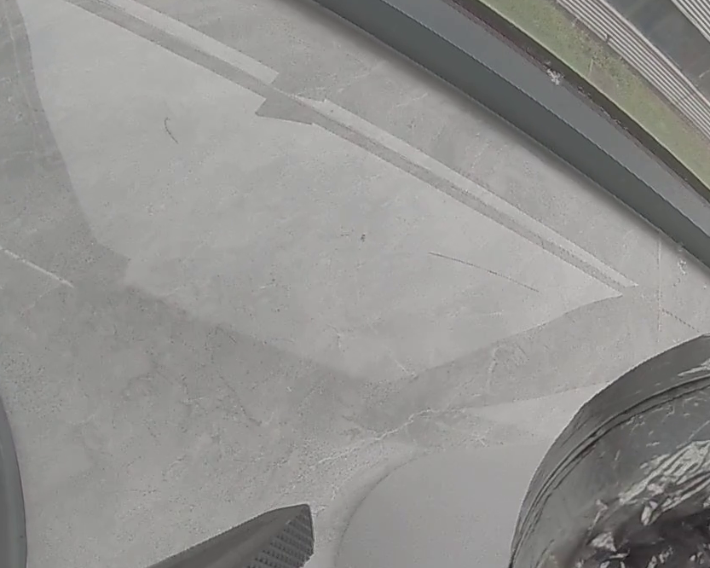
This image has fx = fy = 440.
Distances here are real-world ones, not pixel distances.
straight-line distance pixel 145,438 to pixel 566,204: 42.1 centimetres
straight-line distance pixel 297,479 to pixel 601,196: 42.1 centimetres
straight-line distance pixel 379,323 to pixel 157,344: 15.3 centimetres
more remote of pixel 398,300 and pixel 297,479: pixel 398,300
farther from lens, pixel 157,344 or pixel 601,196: pixel 601,196
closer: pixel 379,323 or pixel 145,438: pixel 145,438
